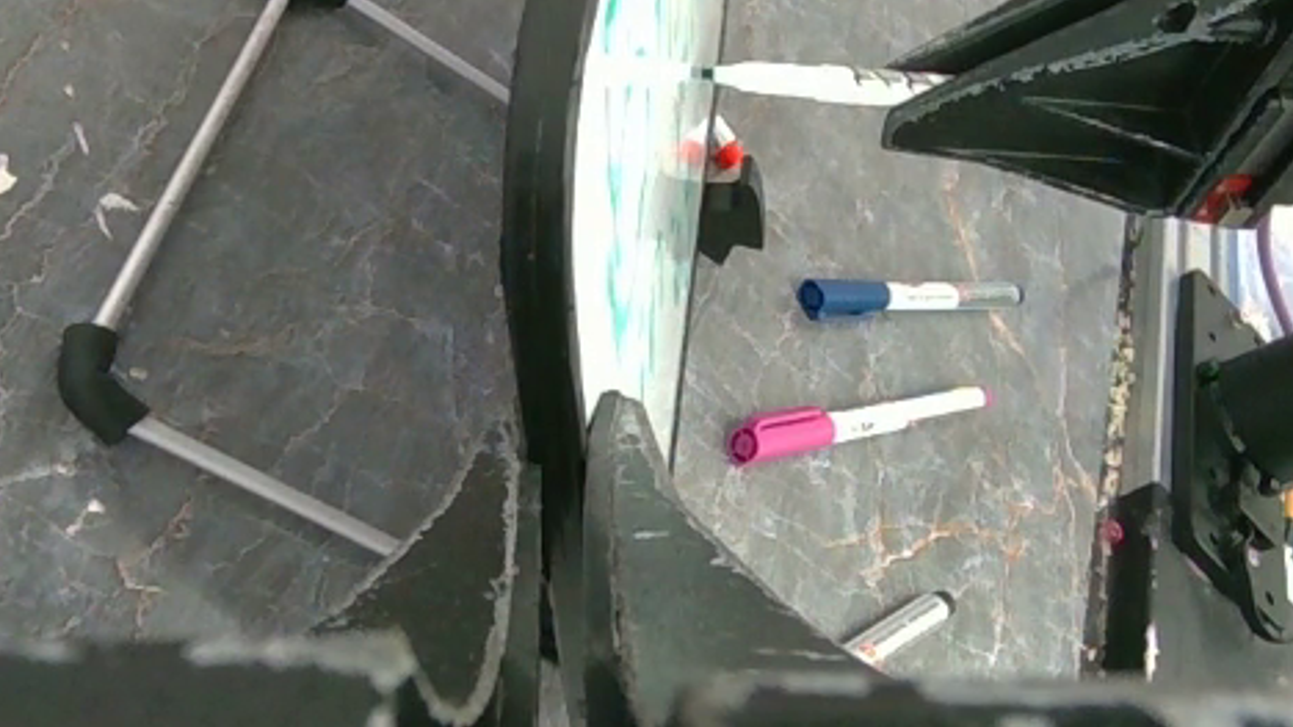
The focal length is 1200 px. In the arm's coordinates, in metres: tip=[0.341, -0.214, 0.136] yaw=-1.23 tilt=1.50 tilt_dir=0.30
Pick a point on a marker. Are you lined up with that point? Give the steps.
Marker: at (788, 432)
Spot straight below the gripper: (219, 683)
Error right in the picture ≈ 0.161 m
Error up in the picture ≈ 0.101 m
Picture right, in the arm's axes = (cos(yaw), sin(yaw)) = (cos(-1.23), sin(-1.23)) = (0.334, -0.942)
Picture up, in the arm's axes = (-sin(yaw), cos(yaw)) = (0.942, 0.334)
Move = error right × picture right + error up × picture up = 0.161 × (0.334, -0.942) + 0.101 × (0.942, 0.334) = (0.149, -0.118) m
New position = tip + move = (0.341, -0.214) + (0.149, -0.118) = (0.490, -0.332) m
Length of the move = √(0.149² + (-0.118)²) = 0.190 m
Lined up (within 0.02 m)? 0.190 ≥ 0.02, so no
